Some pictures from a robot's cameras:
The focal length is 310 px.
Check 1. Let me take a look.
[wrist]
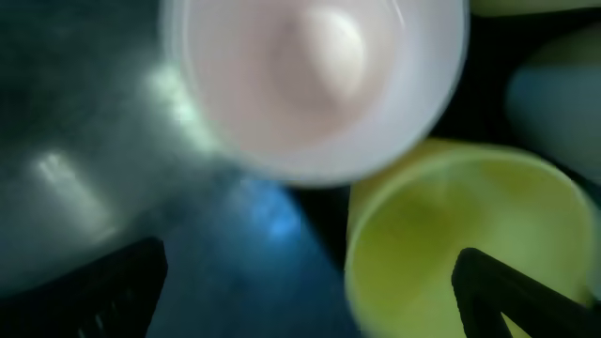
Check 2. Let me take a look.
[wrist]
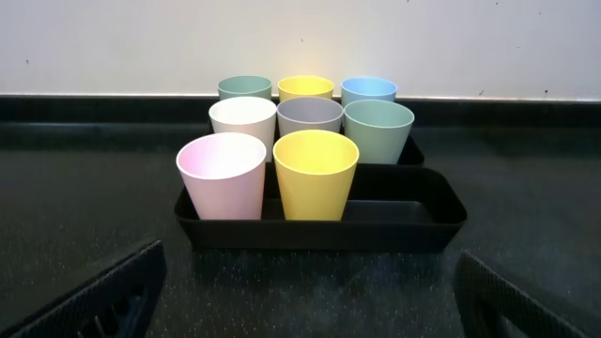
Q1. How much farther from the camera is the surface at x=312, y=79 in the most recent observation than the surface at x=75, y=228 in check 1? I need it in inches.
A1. 9.6 inches

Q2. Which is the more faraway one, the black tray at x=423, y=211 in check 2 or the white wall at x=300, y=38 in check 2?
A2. The white wall

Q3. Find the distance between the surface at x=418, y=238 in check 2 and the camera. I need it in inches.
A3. 10.6 inches

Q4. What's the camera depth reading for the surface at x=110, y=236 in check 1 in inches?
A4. 8.0 inches

